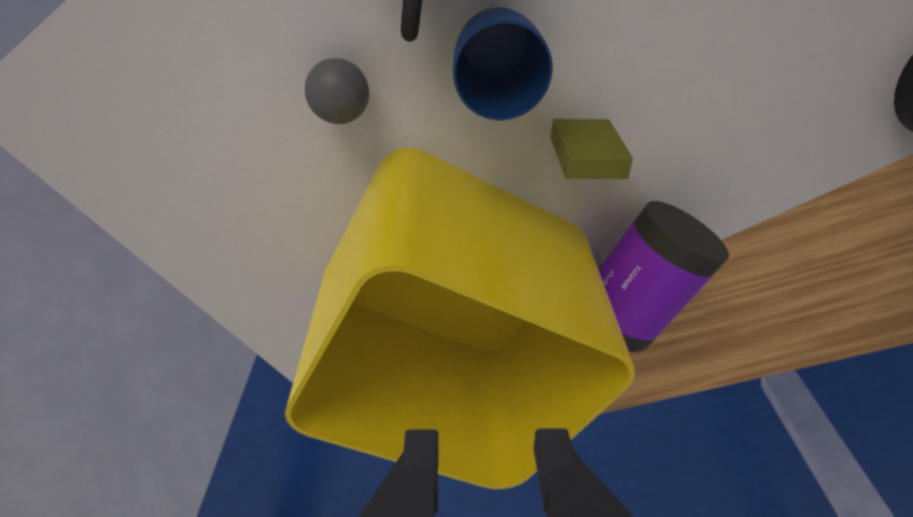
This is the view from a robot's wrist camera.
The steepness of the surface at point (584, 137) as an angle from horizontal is 90 degrees.
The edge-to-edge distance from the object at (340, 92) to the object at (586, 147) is 0.124 metres.
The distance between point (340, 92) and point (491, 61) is 0.099 metres.
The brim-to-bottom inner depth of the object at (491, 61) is 0.056 metres.
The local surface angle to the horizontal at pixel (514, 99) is 87 degrees.
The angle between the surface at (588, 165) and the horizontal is 0 degrees.
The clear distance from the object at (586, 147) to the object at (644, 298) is 0.051 metres.
